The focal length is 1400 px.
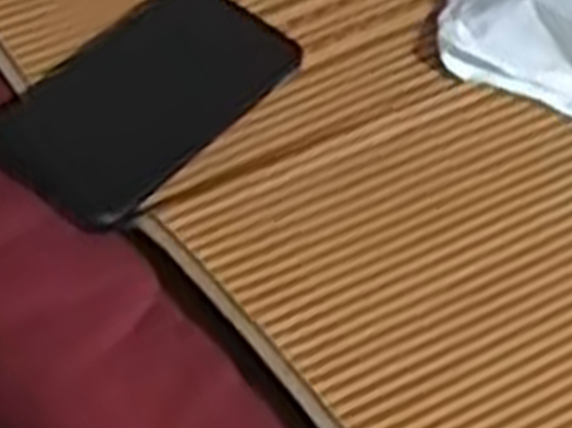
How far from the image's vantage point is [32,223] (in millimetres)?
637

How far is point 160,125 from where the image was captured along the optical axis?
670 millimetres

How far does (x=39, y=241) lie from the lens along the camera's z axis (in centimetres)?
63.2

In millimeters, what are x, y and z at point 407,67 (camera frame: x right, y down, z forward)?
(62, -76, 738)

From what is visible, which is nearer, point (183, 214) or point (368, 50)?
point (183, 214)

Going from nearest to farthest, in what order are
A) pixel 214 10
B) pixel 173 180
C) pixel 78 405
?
pixel 78 405
pixel 173 180
pixel 214 10

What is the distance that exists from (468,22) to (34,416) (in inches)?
12.36

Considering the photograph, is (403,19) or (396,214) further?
(403,19)

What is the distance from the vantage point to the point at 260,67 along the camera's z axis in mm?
710

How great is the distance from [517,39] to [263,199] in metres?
0.17

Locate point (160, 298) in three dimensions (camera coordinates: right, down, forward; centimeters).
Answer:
(-5.6, 3.8, 62.3)

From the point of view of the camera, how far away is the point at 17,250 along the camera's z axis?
62.7 centimetres

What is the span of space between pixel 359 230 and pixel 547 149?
11.5 cm

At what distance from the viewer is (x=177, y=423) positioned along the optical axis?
0.59m

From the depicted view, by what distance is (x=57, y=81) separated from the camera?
68.1 centimetres

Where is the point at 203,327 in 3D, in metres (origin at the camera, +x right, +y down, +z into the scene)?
(-0.036, 0.050, 0.617)

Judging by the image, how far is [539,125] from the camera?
72.9cm

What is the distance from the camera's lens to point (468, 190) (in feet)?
2.31

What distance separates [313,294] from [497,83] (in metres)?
0.17

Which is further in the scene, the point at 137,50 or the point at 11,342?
the point at 137,50

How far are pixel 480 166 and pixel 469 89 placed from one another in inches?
1.75

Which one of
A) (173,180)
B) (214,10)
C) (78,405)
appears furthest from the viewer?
(214,10)

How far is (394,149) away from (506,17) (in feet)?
0.32
